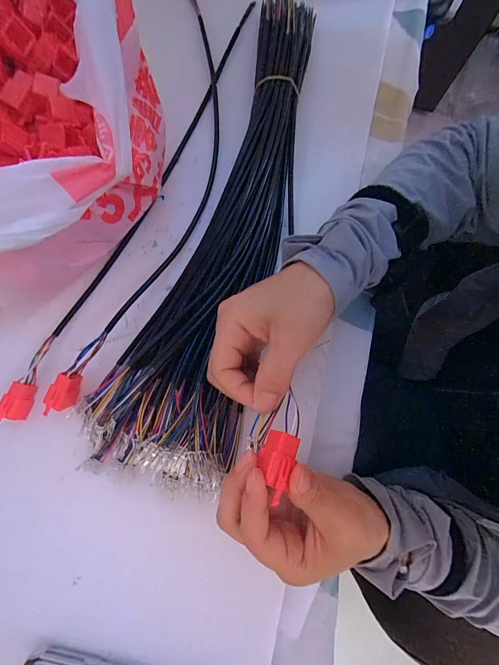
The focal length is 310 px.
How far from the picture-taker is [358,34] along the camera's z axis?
37.5cm

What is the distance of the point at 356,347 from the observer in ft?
0.97

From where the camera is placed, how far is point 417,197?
9.76 inches

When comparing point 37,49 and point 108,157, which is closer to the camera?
point 108,157

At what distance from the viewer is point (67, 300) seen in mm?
279

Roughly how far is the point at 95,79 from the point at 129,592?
40.6 cm

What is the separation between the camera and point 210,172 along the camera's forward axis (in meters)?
0.33

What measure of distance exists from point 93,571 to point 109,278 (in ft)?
0.89

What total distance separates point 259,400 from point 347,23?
0.46 metres

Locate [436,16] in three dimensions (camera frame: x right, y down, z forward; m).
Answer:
(0.261, -0.442, 0.452)

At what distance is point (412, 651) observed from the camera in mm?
346

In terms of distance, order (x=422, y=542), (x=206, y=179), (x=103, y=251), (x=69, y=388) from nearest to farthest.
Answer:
(x=422, y=542) → (x=69, y=388) → (x=103, y=251) → (x=206, y=179)

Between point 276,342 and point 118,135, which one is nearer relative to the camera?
point 276,342

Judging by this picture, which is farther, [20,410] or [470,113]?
[470,113]

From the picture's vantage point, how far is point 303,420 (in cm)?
26.6

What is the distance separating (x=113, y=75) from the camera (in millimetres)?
219

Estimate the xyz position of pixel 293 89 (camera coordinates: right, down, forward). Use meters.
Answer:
(0.043, -0.237, 0.310)

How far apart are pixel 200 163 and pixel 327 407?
0.28 meters

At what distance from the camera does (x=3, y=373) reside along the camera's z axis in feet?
0.90

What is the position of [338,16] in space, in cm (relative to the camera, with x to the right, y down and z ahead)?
(10.4, -37.3, 38.0)

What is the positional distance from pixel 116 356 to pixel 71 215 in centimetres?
12.2

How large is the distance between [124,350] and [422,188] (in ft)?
0.95

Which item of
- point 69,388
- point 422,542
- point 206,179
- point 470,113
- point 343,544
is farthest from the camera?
point 470,113
